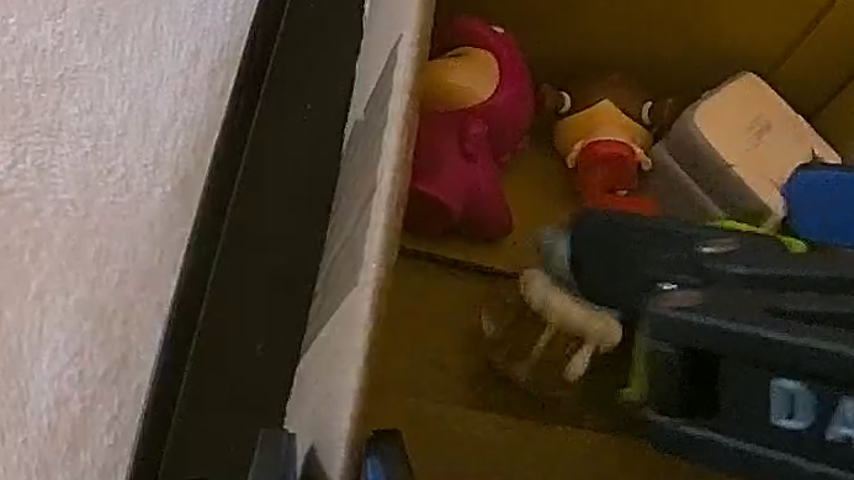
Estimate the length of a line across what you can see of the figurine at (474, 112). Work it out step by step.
True span ≈ 6.0 cm
Edges: (461, 235), (485, 23)
Apparent span = sqrt((485 - 461)^2 + (235 - 23)^2) = 213 px
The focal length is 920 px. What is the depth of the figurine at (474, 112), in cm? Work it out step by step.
Depth = focal length * true span / apparent span = 920 * 6.0 / 213 = 25.9 cm
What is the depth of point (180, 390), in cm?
23.3
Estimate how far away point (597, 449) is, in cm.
23.7
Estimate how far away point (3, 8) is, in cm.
28.8
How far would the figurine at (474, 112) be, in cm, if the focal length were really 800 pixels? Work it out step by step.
Depth = focal length * true span / apparent span = 800 * 6.0 / 213 = 22.5 cm
